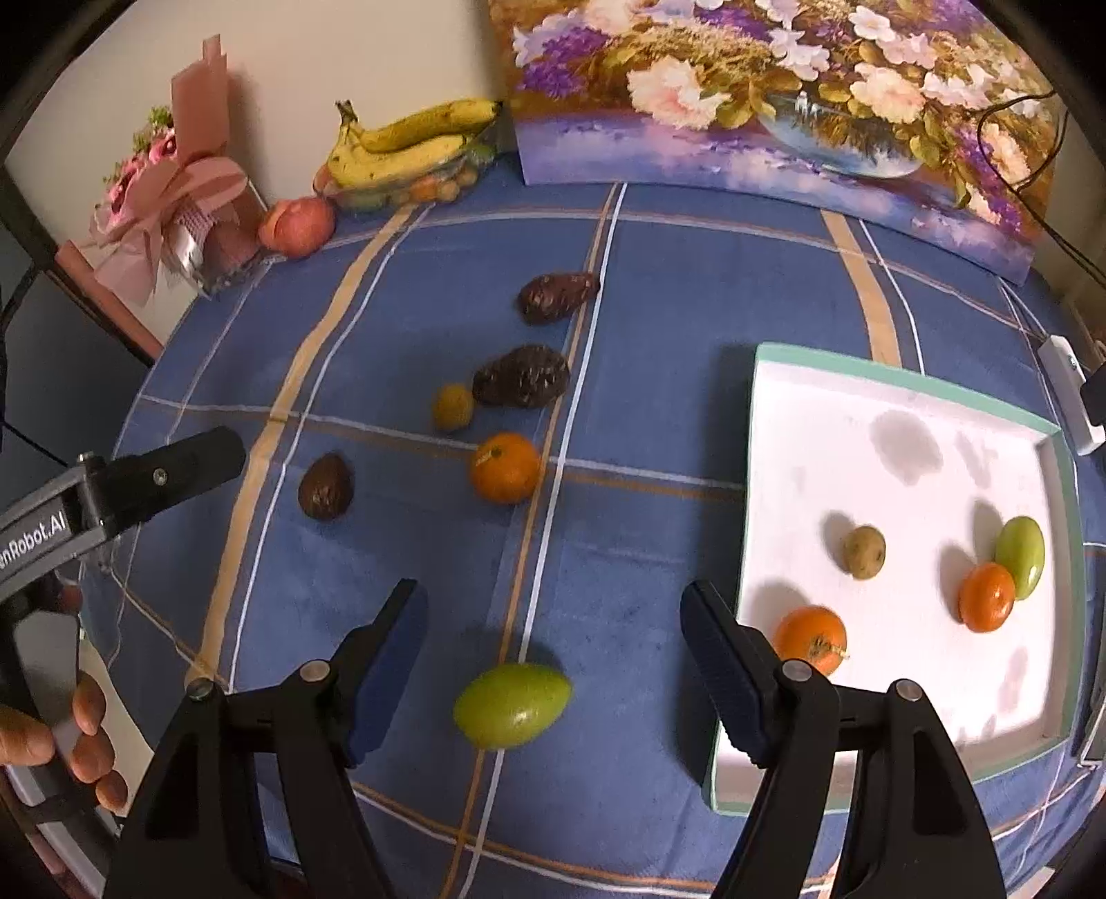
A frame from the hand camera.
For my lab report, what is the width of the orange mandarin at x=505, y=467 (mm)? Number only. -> 36
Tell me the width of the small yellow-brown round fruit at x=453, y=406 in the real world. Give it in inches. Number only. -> 1.0
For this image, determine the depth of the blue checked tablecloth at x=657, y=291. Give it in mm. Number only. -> 264
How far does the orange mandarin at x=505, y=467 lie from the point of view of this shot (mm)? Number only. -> 207
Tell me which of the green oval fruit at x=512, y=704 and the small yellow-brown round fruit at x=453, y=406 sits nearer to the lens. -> green oval fruit
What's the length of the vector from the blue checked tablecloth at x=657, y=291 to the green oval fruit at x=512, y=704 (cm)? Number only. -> 26.0
